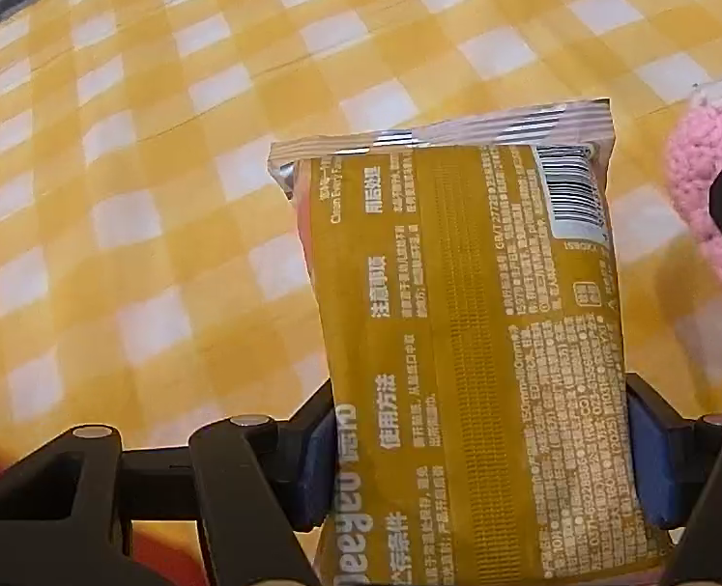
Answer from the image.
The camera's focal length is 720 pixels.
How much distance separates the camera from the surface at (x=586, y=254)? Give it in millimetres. Close to 134 millimetres.
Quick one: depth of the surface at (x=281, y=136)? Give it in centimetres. It's about 30.6 centimetres away.
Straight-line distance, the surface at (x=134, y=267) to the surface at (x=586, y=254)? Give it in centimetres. Just about 20.6 centimetres.
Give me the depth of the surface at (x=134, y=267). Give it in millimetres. Its depth is about 288 millimetres.
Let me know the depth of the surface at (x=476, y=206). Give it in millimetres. The surface at (x=476, y=206) sits about 140 millimetres away.
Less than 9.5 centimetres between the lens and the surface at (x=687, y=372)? No.
